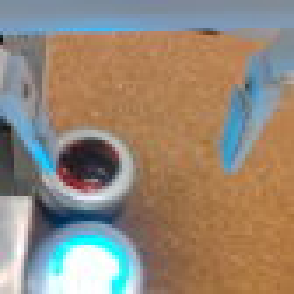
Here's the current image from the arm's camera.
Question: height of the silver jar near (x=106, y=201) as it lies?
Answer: 4.2 cm

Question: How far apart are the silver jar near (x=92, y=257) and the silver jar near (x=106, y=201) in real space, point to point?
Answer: 4.1 cm

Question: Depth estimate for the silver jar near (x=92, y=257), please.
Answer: 21.1 cm

